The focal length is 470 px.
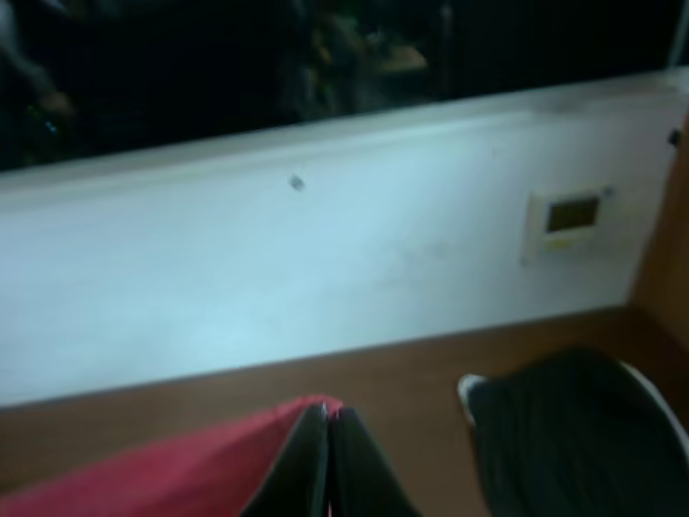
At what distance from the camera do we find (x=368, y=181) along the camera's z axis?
0.653 m

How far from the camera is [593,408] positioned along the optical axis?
679 millimetres

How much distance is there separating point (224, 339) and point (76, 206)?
1.025 ft

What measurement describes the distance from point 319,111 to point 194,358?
1.551ft

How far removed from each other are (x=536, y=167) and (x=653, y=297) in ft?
1.145

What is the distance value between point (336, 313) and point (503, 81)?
1.408ft

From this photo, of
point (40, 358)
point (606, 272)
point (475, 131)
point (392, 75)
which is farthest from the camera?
point (606, 272)

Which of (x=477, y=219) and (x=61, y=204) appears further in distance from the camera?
(x=477, y=219)

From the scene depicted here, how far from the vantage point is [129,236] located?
651 millimetres

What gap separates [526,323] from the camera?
0.847 meters

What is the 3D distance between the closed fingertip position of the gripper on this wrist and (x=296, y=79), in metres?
0.545

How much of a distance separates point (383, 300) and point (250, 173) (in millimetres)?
312

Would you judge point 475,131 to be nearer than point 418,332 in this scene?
Yes

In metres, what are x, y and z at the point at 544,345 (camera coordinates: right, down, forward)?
(0.340, 0.147, 0.802)

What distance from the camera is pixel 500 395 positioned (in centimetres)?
70.2

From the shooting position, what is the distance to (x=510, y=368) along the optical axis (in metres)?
0.767

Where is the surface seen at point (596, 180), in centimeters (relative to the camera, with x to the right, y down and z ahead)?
(37.5, -11.7, 70.4)

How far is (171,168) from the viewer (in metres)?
0.607

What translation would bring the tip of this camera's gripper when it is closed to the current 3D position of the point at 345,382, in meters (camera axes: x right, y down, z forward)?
(0.004, 0.171, 0.679)

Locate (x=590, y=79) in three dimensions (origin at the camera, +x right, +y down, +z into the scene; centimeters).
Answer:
(33.0, -24.0, 63.1)

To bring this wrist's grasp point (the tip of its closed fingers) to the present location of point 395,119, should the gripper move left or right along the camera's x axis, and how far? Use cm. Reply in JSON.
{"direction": "right", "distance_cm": 7.1}

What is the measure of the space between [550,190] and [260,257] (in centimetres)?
44.5

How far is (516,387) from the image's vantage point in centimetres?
71.6

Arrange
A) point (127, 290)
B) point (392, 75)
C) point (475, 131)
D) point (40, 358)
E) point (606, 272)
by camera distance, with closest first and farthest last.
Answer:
point (392, 75) → point (475, 131) → point (127, 290) → point (40, 358) → point (606, 272)

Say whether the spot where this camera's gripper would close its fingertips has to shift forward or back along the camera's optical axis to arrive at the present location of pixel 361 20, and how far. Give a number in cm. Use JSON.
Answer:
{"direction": "forward", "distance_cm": 45.4}

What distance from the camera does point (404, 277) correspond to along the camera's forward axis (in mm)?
761

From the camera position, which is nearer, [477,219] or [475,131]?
[475,131]
